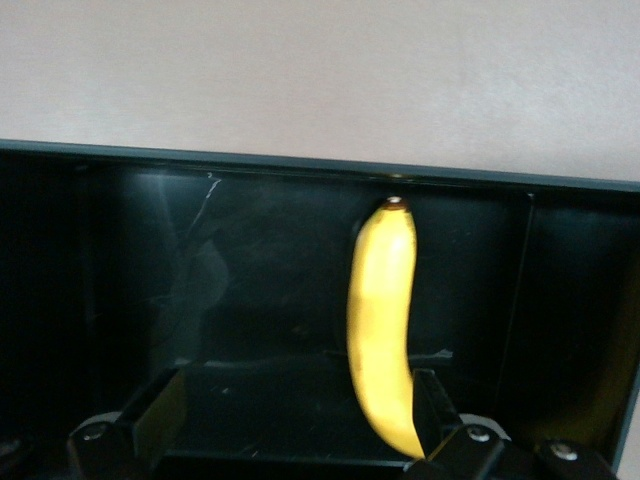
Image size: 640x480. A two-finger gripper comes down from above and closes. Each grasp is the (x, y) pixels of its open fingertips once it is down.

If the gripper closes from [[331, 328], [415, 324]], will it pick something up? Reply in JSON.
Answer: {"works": true}

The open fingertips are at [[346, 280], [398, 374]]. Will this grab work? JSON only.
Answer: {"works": false, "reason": "too_narrow"}

